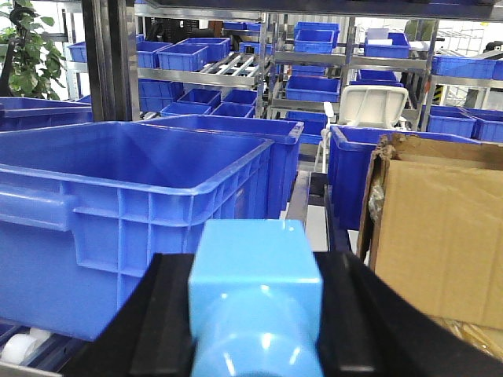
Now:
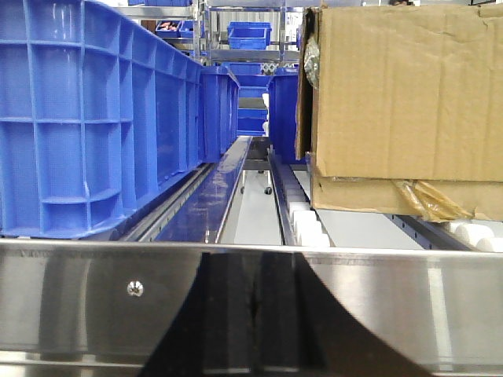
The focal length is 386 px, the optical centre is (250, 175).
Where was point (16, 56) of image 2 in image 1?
[139, 228]
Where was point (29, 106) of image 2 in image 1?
[144, 262]
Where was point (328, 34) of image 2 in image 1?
[394, 184]
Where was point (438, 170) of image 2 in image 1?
[486, 317]
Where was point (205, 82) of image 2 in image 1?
[273, 149]
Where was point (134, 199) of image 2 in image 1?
hidden
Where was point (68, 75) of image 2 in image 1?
[176, 243]
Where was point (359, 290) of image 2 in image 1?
out of view
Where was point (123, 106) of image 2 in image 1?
hidden
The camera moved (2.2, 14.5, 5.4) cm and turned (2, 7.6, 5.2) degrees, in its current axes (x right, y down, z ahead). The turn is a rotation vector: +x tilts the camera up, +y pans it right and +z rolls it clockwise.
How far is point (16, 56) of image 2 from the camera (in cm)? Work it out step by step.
Same point in image 1: (139, 228)
Lens distortion: small
With the camera's turn undone = (139, 228) rotated by (-2, -7.6, -5.2) degrees = (87, 258)
Parallax in y = 258 - 56 = 202 px
Pixels from centre = 258 - 175 = 83 px
Depth = (focal length * move down - pixels from centre * move ahead) / parallax = (386 * 14.5 - 83 * 5.4) / 202 = (5597 - 448.2) / 202 = 5148.8 / 202 = 25.5 cm
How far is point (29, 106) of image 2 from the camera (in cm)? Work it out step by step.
Same point in image 1: (144, 262)
Lens distortion: small
With the camera's turn undone = (144, 262) rotated by (-2, -7.6, -5.2) degrees = (95, 293)
Parallax in y = 293 - 106 = 187 px
Pixels from centre = 293 - 175 = 118 px
Depth = (focal length * move down - pixels from centre * move ahead) / parallax = (386 * 14.5 - 118 * 5.4) / 187 = (5597 - 637.2) / 187 = 4959.8 / 187 = 26.5 cm
